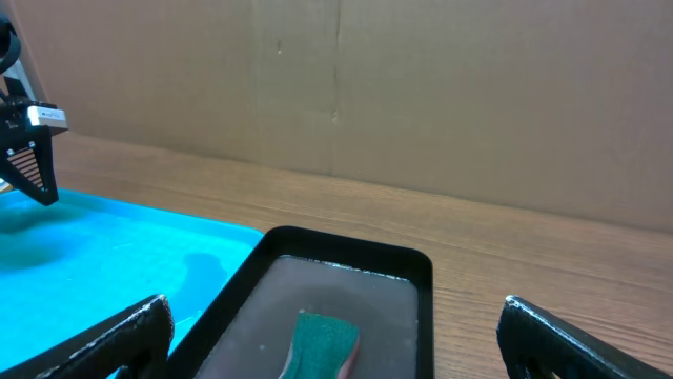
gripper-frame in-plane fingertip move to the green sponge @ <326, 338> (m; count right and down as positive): [-0.007, 0.164]
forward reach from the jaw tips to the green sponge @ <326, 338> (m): 0.138
